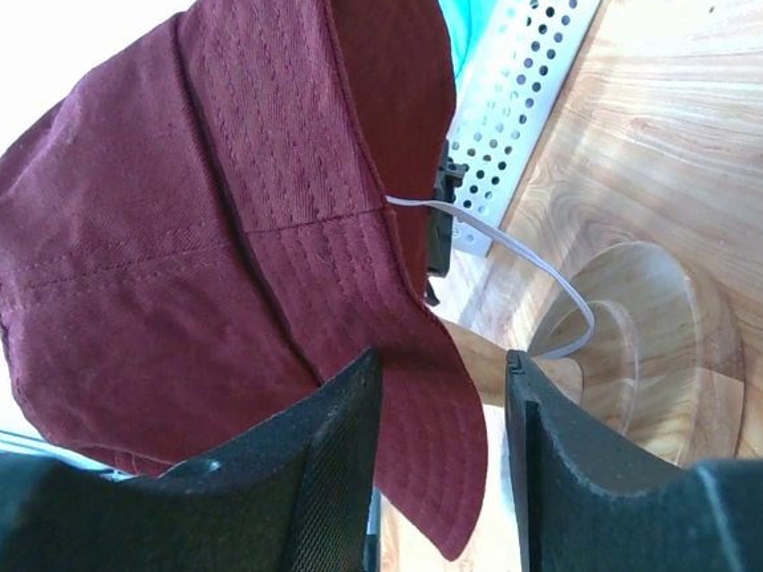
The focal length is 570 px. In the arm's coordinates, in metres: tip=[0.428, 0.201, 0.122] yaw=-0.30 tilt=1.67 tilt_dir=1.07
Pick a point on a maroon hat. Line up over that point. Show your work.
Maroon hat: pixel (202, 258)
Going straight down, the gripper lands at: (445, 363)
Offset right in the picture ~ -0.005 m
Offset up in the picture ~ 0.011 m
Picture right, in the arm's axes = (cos(yaw), sin(yaw)) = (cos(-0.30), sin(-0.30)) = (0.955, -0.296)
Picture up, in the arm's axes = (-sin(yaw), cos(yaw)) = (0.296, 0.955)
Move = offset right * picture right + offset up * picture up = -0.005 * (0.955, -0.296) + 0.011 * (0.296, 0.955) = (-0.002, 0.012) m
New position = tip + move = (0.428, 0.201) + (-0.002, 0.012) = (0.426, 0.213) m
Length of the move = sqrt((-0.002)**2 + 0.012**2) = 0.012 m
Lined up already (within 0.02 m)? 0.012 < 0.02, so yes
